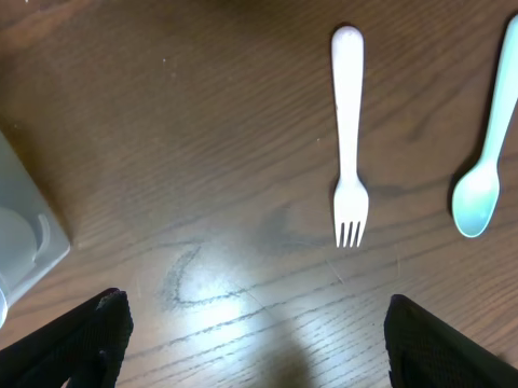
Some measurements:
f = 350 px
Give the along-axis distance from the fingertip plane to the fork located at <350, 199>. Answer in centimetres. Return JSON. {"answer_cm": 16.0}
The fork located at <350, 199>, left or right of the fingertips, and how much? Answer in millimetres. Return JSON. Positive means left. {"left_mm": -70}
